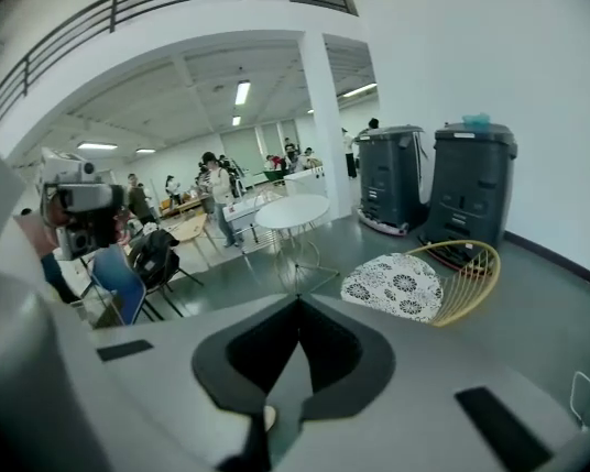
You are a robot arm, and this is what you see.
| distance from camera to the chair at (414, 283) | 1.9 feet. |
| line length pixel (375, 149) to the chair at (414, 283) | 4.3 feet. |
| range to pixel (374, 171) | 4.9 feet. |
